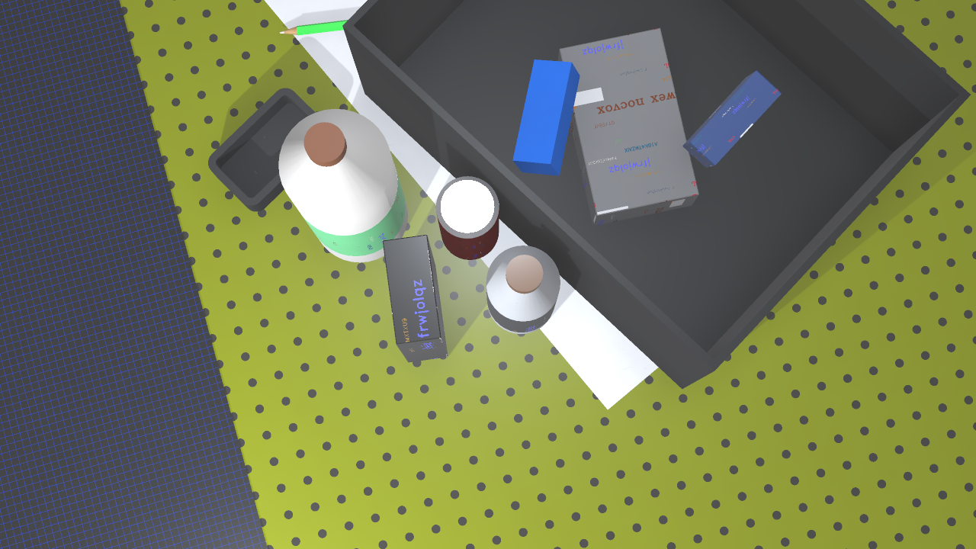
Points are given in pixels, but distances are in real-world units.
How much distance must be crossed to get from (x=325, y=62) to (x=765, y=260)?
44.6 centimetres

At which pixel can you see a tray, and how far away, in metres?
(258, 150), 1.486 metres

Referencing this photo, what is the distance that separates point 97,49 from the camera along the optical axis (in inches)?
87.01

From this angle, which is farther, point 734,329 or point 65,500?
point 65,500

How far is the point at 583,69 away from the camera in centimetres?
143.5

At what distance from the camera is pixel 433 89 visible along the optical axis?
4.896ft

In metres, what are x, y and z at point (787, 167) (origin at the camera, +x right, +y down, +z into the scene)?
(0.276, -0.099, 1.481)

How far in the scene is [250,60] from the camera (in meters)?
1.50

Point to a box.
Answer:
(732, 119)

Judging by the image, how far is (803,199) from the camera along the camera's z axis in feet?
4.84

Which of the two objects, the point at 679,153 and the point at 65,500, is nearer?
the point at 679,153

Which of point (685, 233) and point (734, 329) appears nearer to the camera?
point (734, 329)

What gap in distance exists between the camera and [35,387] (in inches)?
84.56

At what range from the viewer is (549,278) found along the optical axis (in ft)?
4.34

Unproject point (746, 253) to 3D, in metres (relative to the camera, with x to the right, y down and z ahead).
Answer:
(0.237, -0.019, 1.470)

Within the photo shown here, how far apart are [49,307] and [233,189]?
2.646 feet

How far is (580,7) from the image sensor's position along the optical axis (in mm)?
1502

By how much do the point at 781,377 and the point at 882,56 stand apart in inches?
12.22

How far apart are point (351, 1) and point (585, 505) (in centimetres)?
51.5
